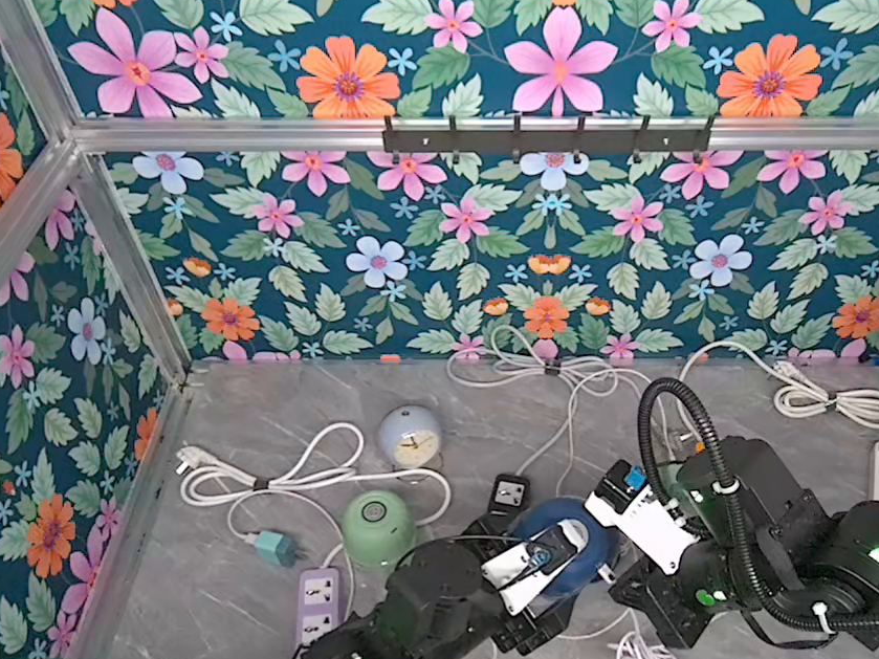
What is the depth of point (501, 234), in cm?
108.4
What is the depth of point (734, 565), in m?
0.563
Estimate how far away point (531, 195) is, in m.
1.039
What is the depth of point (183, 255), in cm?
110.5
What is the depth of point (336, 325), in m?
1.206
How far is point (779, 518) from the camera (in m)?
0.515
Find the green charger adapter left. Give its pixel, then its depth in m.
(278, 549), 0.976 m
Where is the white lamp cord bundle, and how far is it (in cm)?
(803, 396), 117.3 cm
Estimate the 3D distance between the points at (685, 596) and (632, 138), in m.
0.589
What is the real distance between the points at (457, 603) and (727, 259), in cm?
75.4
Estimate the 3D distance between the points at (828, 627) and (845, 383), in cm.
83.3
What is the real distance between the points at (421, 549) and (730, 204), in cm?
70.6
